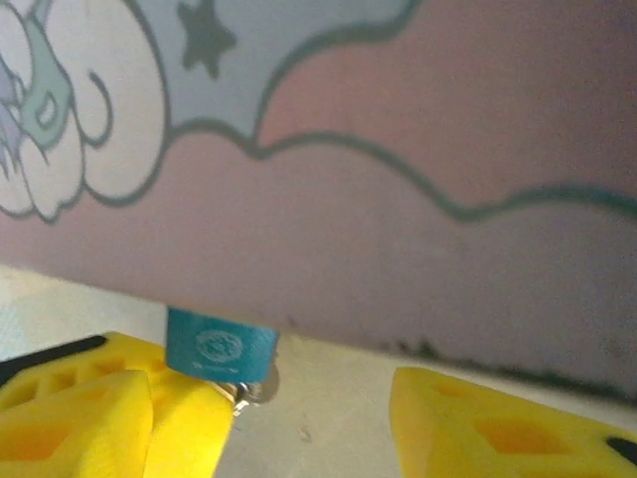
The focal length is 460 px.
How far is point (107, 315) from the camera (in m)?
0.239
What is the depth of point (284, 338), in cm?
15.0
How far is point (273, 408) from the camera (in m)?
0.163
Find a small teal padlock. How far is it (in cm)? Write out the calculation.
Location: (216, 350)
Endpoints: (166, 338), (272, 362)
Span in the image = sqrt((272 - 166)^2 + (362 - 338)^2) = 109 px
Real span ≈ 2.6 cm
Depth = focal length * real span / span in the image = 460 * 2.6 / 109 = 11.0 cm
